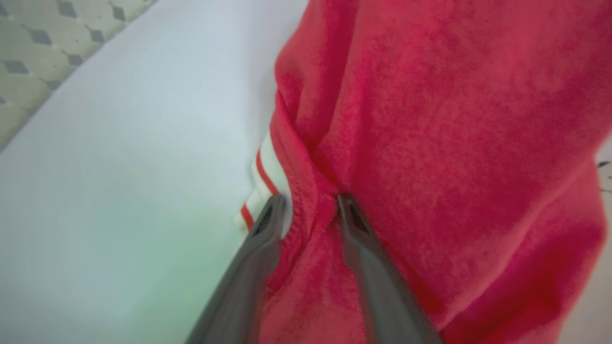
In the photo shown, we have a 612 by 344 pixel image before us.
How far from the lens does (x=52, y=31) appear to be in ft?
0.31
